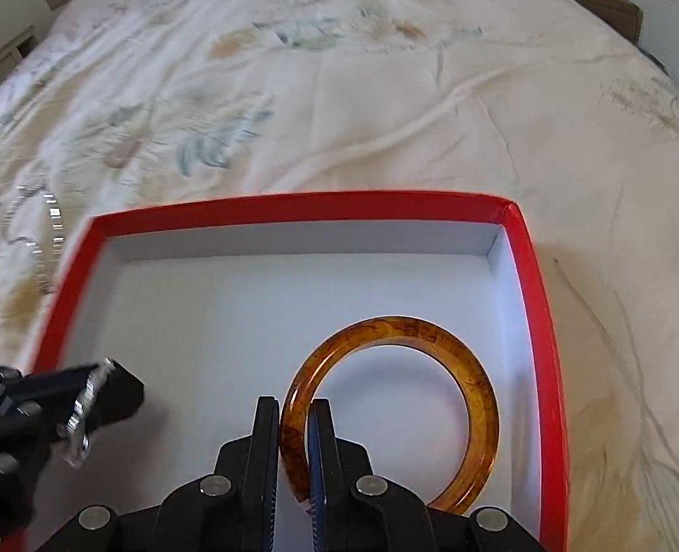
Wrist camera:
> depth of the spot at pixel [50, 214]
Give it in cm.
Estimated at 24.4 cm.
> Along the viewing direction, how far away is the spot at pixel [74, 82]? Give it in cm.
Somewhere near 41.9 cm.
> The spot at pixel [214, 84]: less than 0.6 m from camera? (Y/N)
Y
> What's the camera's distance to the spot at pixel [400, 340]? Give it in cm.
I'd estimate 13.0 cm.
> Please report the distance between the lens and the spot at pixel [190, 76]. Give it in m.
That's 0.348 m.
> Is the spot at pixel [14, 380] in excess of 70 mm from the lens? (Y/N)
Y
